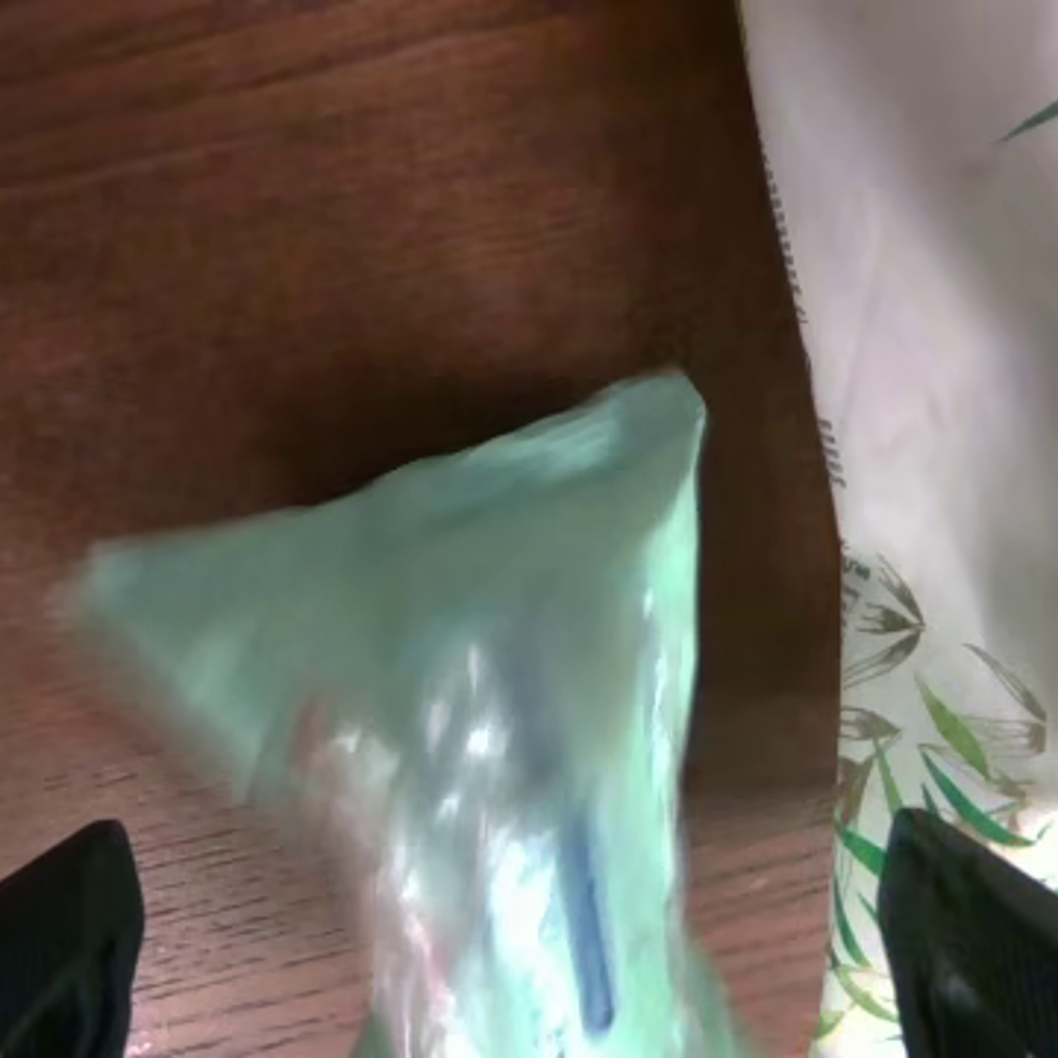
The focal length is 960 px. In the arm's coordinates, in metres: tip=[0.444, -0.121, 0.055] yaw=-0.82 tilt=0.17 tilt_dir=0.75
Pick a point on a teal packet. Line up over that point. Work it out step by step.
Teal packet: at (412, 645)
Where the gripper would land: (510, 800)
Gap right in the picture ≈ -0.013 m
Gap up in the picture ≈ 0.014 m
Picture right, in the arm's axes = (cos(yaw), sin(yaw)) = (cos(-0.82), sin(-0.82)) = (0.682, -0.731)
Picture up, in the arm's axes = (-sin(yaw), cos(yaw)) = (0.731, 0.682)
Move = gap right · picture right + gap up · picture up = -0.013 · (0.682, -0.731) + 0.014 · (0.731, 0.682) = (0.001, 0.019) m
New position = tip + move = (0.444, -0.121) + (0.001, 0.019) = (0.445, -0.102) m
Length of the move = √(0.001² + 0.019²) = 0.019 m
Already lined up (within 0.02 m)? 0.019 < 0.02, so yes
